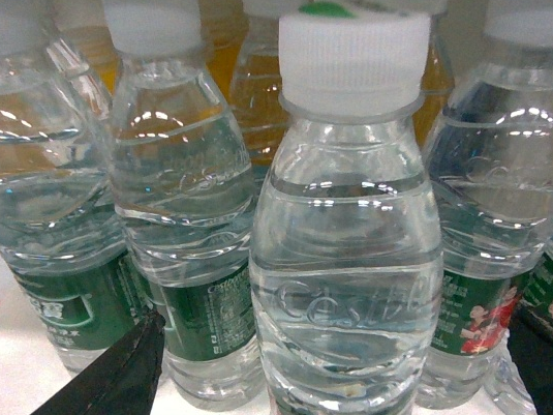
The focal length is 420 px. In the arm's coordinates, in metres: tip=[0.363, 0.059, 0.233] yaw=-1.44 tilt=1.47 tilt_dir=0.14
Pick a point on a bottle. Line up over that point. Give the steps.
Bottle: at (346, 259)
Going straight down, the gripper lands at: (328, 358)
Error right in the image: about 0.004 m
Error up in the image: about 0.010 m
Image right, in the arm's axes = (cos(yaw), sin(yaw)) = (cos(-1.44), sin(-1.44)) = (0.130, -0.991)
Image up, in the arm's axes = (-sin(yaw), cos(yaw)) = (0.991, 0.130)
Move = error right * image right + error up * image up = 0.004 * (0.130, -0.991) + 0.010 * (0.991, 0.130) = (0.010, -0.003) m
Target = tip + move = (0.363, 0.059) + (0.010, -0.003) = (0.373, 0.056) m
Length of the move = sqrt(0.010^2 + (-0.003)^2) = 0.010 m
Already lined up (within 0.02 m)? 0.010 < 0.02, so yes
